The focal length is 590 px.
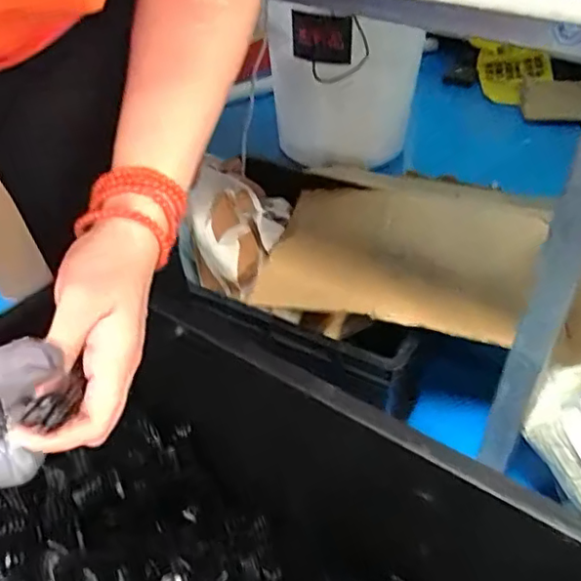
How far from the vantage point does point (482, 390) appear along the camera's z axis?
1040mm

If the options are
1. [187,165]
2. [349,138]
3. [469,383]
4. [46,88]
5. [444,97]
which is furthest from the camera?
[444,97]

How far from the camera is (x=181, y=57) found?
36.2 cm

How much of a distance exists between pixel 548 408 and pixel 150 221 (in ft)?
2.17

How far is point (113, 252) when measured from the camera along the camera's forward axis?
1.042 ft

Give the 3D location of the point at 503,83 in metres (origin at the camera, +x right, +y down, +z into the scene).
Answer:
(0.730, -0.709, 2.029)

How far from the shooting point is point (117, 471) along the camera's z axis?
1.854 feet

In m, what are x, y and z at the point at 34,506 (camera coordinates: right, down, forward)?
(-0.222, 0.187, 0.516)

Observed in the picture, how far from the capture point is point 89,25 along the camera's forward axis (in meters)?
0.45

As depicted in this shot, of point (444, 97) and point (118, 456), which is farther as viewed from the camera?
point (444, 97)

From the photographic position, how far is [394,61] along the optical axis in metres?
1.61

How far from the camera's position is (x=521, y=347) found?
66.6cm

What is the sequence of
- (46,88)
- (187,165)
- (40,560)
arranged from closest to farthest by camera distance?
(187,165), (46,88), (40,560)

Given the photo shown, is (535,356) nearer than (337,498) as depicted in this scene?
No

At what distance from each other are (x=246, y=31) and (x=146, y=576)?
46.1cm

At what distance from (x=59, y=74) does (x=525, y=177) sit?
1.93m

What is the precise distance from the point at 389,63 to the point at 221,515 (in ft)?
4.50

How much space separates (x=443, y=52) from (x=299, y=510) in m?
2.04

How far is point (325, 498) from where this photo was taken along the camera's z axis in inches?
22.45

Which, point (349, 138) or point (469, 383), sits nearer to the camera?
point (469, 383)

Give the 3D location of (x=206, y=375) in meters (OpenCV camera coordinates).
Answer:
(-0.089, 0.090, 0.627)

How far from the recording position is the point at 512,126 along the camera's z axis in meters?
2.04

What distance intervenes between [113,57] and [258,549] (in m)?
0.45
